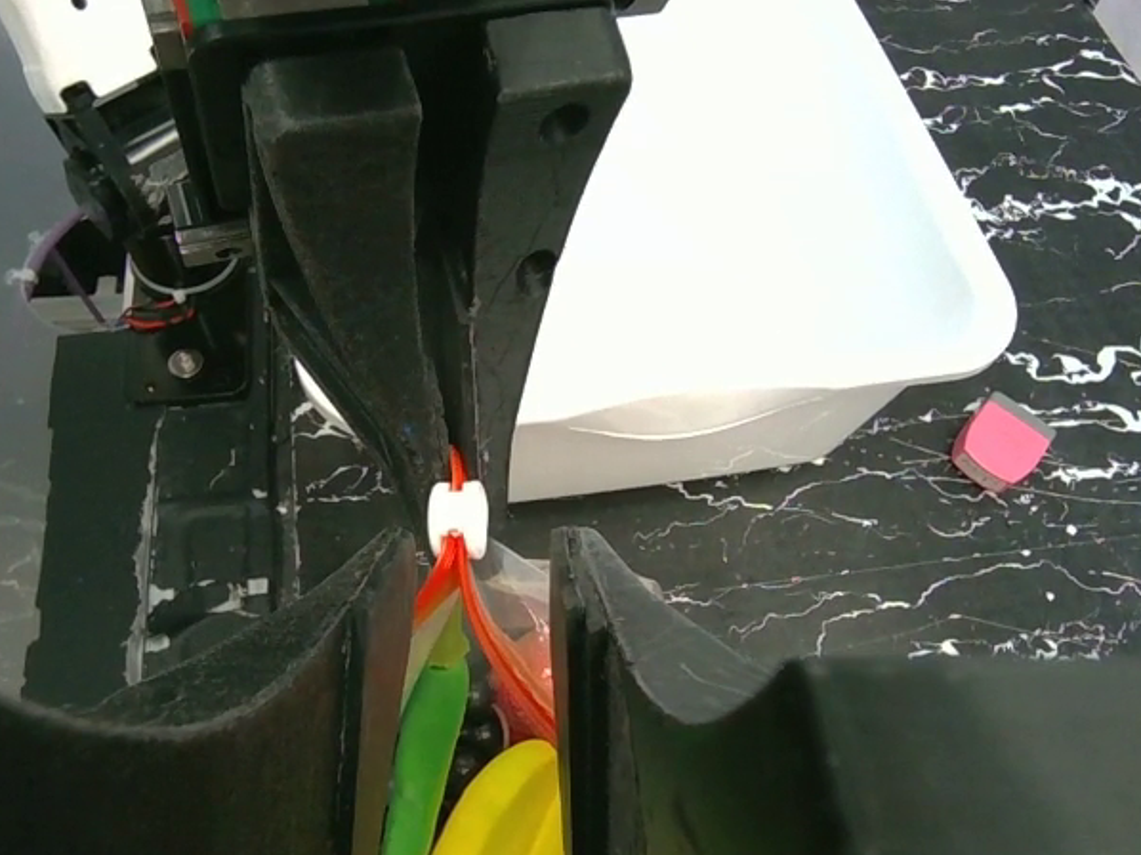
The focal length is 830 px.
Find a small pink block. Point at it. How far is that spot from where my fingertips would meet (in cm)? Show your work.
Where the fingertips would meet: at (479, 543), depth ≈ 14.9 cm
Small pink block: at (1004, 439), depth ≈ 48.3 cm
Ahead = object depth - fingertip depth = 48.3 - 14.9 = 33.4 cm
Right of the fingertips ≈ 29.0 cm
Down from the fingertips ≈ -2.2 cm
Distance = √(ahead² + right² + down²) = √(33.4² + 29.0² + (-2.2)²) = 44.3 cm
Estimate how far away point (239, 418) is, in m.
0.475
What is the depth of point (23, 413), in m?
0.467
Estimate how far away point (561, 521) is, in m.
0.460
